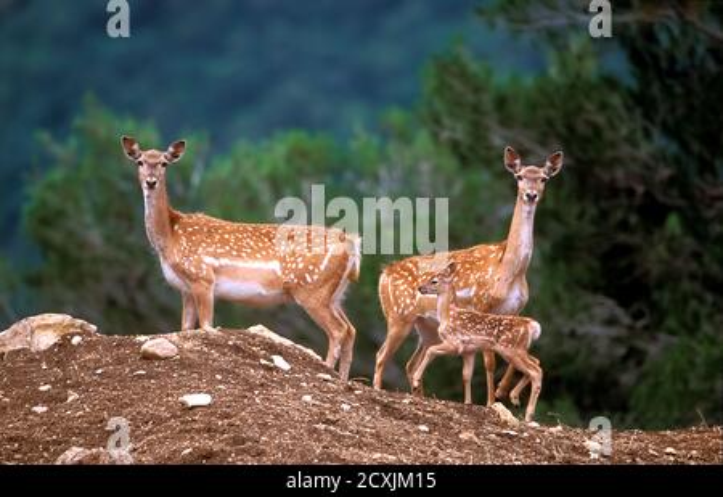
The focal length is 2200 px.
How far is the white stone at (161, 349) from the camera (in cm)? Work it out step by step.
Edge pixels: (139, 350), (178, 350)
True span ≈ 24.0 cm
Span in pixels = 178 − 139 = 39 px
Distance = focal length × true span ÷ span in pixels = 2200 × 24.0 ÷ 39 = 1353.8 cm
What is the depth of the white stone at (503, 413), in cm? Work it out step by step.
Edge pixels: (493, 403), (517, 427)
True span ≈ 20.6 cm
Span in pixels = √((517 − 493)² + (427 − 403)²) = 34 px
Distance = focal length × true span ÷ span in pixels = 2200 × 20.6 ÷ 34 = 1332.9 cm
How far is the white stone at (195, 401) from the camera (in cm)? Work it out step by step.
Edge pixels: (179, 401), (212, 398)
True span ≈ 19.0 cm
Span in pixels = √((212 − 179)² + (401 − 398)²) = 33 px
Distance = focal length × true span ÷ span in pixels = 2200 × 19.0 ÷ 33 = 1266.7 cm
